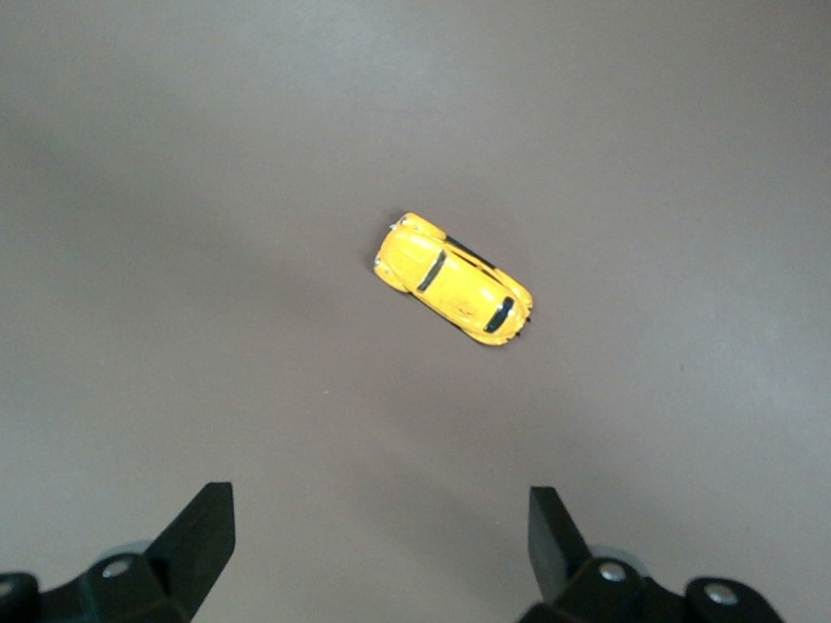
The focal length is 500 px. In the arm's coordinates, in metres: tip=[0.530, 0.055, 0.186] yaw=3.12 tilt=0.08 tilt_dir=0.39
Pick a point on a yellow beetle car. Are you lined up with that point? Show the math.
Yellow beetle car: pixel (420, 260)
Going straight down, the gripper lands at: (420, 358)
Gap right in the image ≈ 0.003 m
Gap up in the image ≈ 0.069 m
Image right, in the arm's axes = (cos(yaw), sin(yaw)) = (cos(3.12), sin(3.12)) = (-1.000, 0.022)
Image up, in the arm's axes = (-sin(yaw), cos(yaw)) = (-0.022, -1.000)
Move = gap right · image right + gap up · image up = 0.003 · (-1.000, 0.022) + 0.069 · (-0.022, -1.000) = (-0.005, -0.069) m
Target = tip + move = (0.530, 0.055) + (-0.005, -0.069) = (0.525, -0.014) m
Distance to move = √((-0.005)² + (-0.069)²) = 0.069 m
Lined up (within 0.02 m)? 0.069 ≥ 0.02, so no
